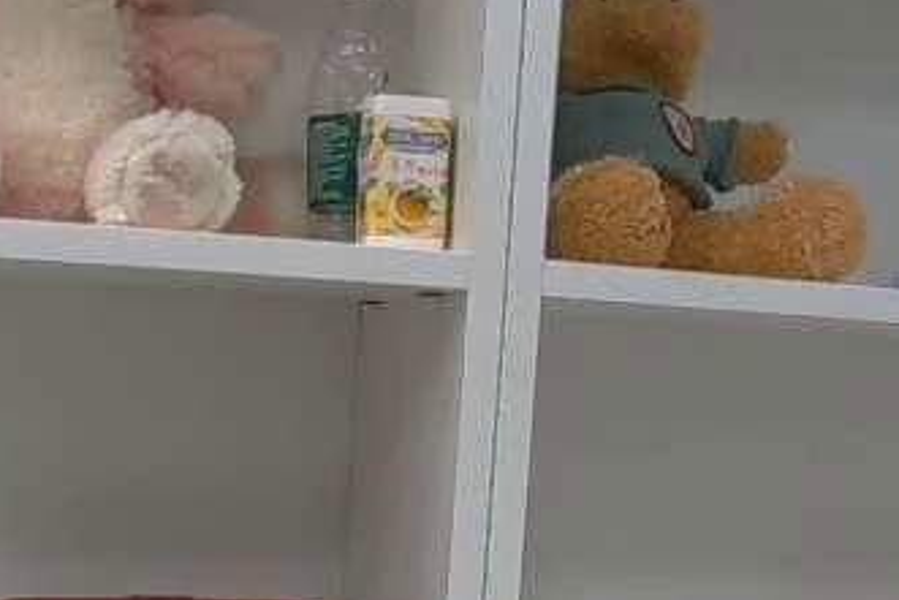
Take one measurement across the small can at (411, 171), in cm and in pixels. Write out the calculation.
True size: about 4.6 cm
Edge pixels: (363, 170), (453, 173)
Apparent size = sqrt((453 - 363)^2 + (173 - 170)^2) = 90 px
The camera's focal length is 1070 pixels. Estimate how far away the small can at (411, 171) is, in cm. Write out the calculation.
Depth = focal length * true size / apparent size = 1070 * 4.6 / 90 = 54.7 cm
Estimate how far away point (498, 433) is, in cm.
52.6
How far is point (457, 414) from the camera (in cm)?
52.8
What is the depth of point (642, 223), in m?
0.54
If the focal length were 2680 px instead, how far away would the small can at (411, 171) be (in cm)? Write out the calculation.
Depth = focal length * true size / apparent size = 2680 * 4.6 / 90 = 137.0 cm
